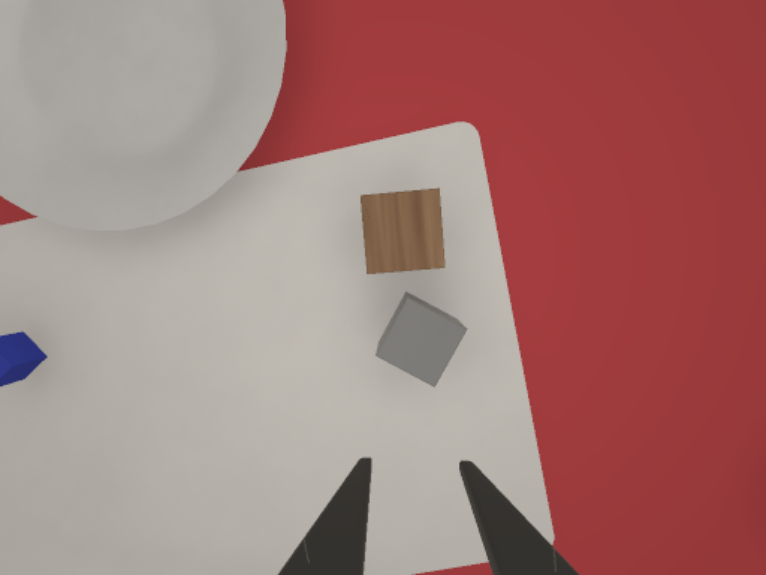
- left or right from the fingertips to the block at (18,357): left
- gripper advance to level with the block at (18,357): 4.0 in
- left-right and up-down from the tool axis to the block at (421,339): 0.3 in right and 0.9 in up
